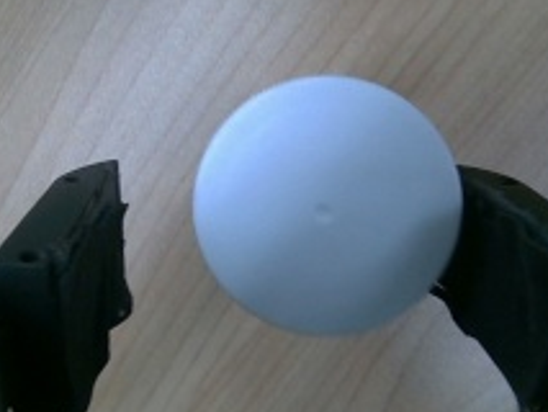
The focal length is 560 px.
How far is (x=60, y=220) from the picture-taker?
0.078m

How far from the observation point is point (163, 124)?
139mm

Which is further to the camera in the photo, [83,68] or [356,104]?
[83,68]

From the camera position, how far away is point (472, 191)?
9.3 centimetres

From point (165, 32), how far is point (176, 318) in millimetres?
74

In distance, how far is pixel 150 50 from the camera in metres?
0.135

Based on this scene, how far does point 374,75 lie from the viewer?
5.23 inches

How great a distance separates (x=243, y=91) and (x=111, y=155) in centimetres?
3.8

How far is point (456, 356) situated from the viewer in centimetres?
14.4

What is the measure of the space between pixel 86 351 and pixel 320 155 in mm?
44

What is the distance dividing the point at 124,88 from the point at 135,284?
0.169 feet

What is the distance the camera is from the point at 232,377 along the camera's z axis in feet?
0.493

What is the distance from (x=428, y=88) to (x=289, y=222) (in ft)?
0.211

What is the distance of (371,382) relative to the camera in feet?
0.483

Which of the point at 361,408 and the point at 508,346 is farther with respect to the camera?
the point at 361,408

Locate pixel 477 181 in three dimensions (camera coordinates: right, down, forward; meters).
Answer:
(0.033, -0.004, 0.093)

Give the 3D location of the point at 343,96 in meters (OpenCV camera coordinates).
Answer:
(0.010, -0.016, 0.082)

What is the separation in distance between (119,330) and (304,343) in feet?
0.165

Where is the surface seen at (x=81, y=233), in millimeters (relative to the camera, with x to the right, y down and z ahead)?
(-27, 4, 77)

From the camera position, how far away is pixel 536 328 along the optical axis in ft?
0.252

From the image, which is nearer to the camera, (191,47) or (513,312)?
(513,312)
